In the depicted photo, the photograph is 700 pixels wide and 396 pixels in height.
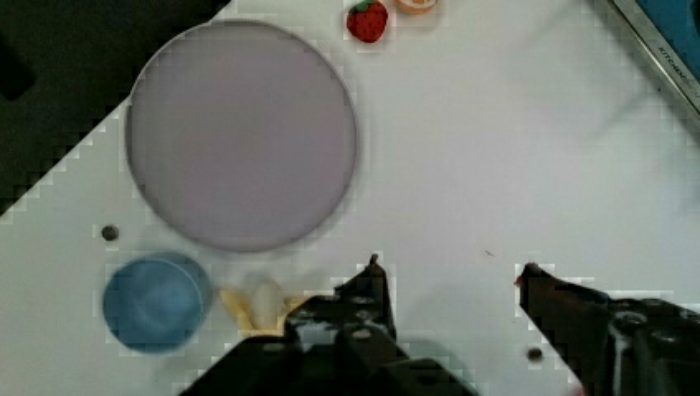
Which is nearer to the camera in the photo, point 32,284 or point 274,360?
point 274,360

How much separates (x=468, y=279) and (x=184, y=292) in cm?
30.8

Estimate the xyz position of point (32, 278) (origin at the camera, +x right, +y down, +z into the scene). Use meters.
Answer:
(-0.349, 0.092, 0.548)

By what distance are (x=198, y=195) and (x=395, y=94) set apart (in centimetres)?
24.1

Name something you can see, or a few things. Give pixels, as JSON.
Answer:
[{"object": "purple plate", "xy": [241, 137]}]

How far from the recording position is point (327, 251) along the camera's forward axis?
1.835 feet

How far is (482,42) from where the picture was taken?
1.892ft

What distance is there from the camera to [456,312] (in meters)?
0.561

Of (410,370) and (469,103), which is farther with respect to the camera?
(469,103)

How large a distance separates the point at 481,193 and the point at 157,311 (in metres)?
0.373

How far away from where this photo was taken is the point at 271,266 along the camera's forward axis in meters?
0.556

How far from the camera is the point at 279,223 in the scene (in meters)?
0.543

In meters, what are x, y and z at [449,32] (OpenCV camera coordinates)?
(0.104, -0.181, 0.575)

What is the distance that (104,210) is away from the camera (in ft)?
1.808

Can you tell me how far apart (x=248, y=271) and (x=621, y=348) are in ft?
1.556

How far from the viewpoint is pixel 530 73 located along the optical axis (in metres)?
0.578

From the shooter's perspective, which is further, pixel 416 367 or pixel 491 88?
pixel 491 88

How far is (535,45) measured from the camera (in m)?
0.579
